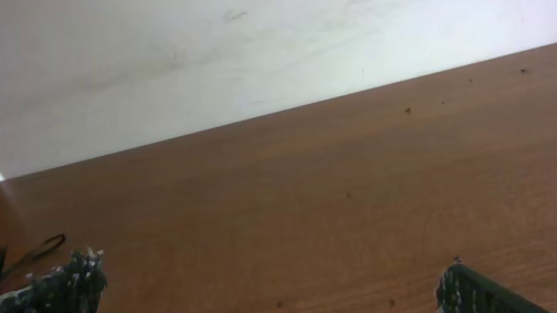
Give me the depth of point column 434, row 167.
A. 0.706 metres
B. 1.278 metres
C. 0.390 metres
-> C.
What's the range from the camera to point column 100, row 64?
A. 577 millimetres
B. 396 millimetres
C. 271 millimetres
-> A.
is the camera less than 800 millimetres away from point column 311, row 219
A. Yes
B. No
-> A.
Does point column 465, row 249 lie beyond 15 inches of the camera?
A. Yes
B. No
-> B.
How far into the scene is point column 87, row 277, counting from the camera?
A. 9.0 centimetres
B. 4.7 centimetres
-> A.
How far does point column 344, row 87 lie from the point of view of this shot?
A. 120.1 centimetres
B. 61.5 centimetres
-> B.
